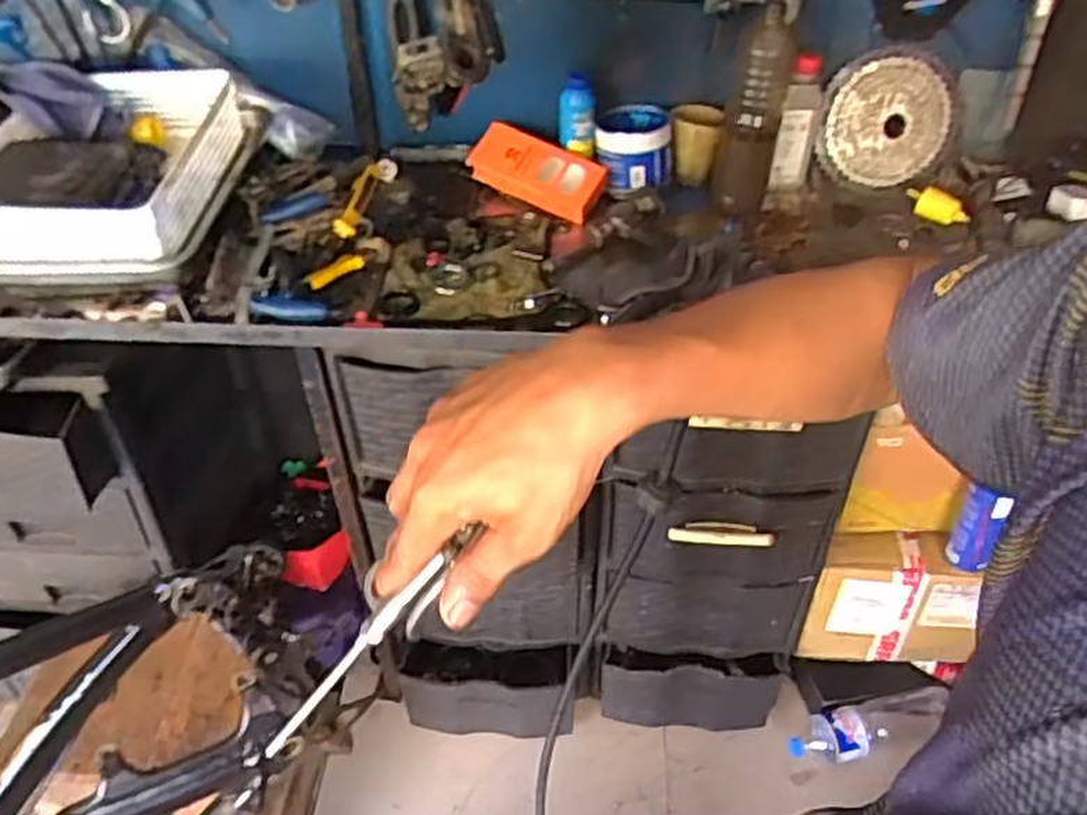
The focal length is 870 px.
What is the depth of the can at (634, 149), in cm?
118.7
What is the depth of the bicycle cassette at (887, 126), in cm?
118.4
